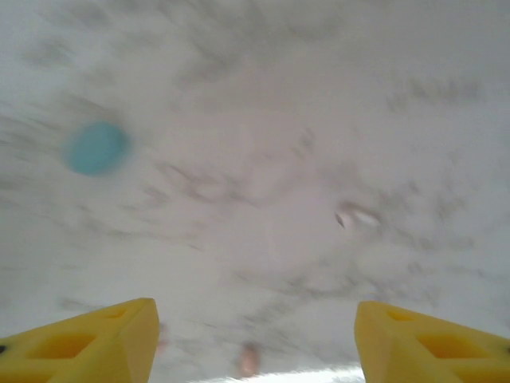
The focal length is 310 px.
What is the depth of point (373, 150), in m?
0.252
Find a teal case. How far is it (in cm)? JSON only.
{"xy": [96, 147], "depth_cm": 29.0}
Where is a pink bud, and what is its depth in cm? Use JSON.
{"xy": [249, 359], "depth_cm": 26.5}
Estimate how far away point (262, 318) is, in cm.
27.0
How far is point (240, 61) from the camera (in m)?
0.283
